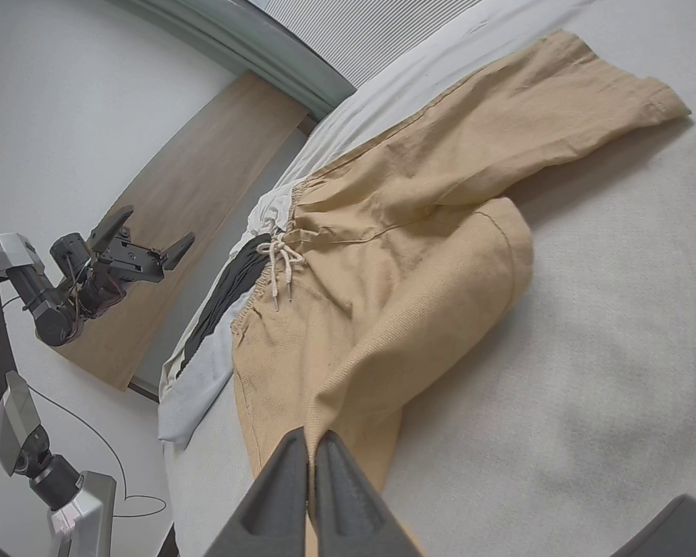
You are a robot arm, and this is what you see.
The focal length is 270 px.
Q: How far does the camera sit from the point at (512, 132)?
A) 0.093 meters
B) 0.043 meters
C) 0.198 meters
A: C
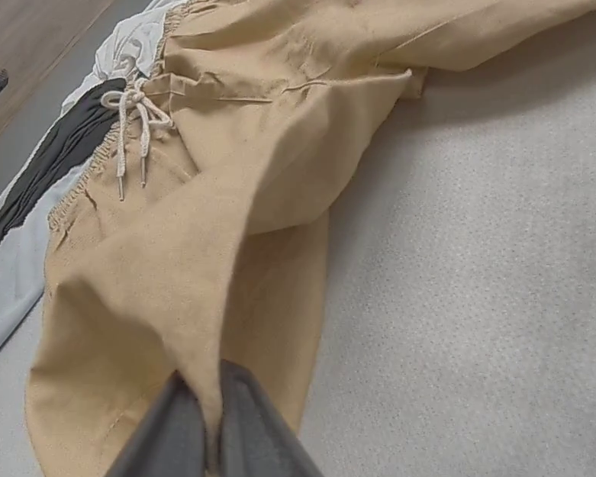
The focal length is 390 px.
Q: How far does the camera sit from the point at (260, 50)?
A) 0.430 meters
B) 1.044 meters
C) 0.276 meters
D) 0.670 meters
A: C
